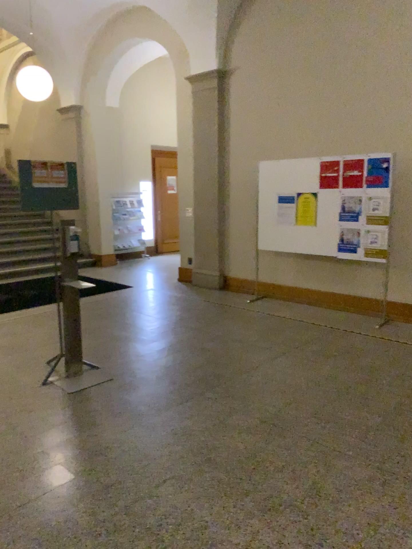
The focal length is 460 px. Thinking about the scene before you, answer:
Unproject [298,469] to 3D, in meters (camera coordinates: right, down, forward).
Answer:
(0.52, 1.13, 2.57)

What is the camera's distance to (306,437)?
114 inches

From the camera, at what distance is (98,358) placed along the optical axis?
426cm

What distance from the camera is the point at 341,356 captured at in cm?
427

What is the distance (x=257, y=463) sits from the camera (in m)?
2.63

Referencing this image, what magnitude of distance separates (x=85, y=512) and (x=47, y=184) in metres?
2.56

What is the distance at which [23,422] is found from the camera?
3123 millimetres

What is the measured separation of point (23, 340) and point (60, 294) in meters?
1.20

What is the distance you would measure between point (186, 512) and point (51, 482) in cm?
78

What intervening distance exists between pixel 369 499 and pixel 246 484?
621 mm

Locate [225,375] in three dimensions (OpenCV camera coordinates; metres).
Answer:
(0.17, 0.91, 3.88)

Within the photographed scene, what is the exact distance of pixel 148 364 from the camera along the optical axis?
4.12 meters

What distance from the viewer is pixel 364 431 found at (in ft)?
9.74

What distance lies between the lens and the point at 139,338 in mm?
4801

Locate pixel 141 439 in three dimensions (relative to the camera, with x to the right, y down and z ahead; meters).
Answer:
(-0.40, 1.08, 2.89)

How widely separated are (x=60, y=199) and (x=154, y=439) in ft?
6.94

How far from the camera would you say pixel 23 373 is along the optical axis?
13.0 feet
